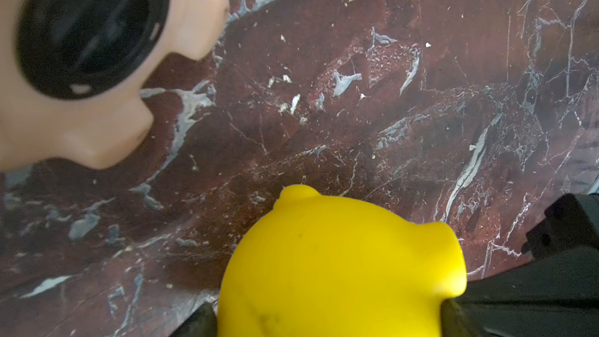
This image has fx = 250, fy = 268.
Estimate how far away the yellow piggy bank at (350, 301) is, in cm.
8.9
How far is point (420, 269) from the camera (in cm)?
8.9
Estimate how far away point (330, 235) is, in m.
0.092
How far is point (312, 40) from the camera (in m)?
0.158
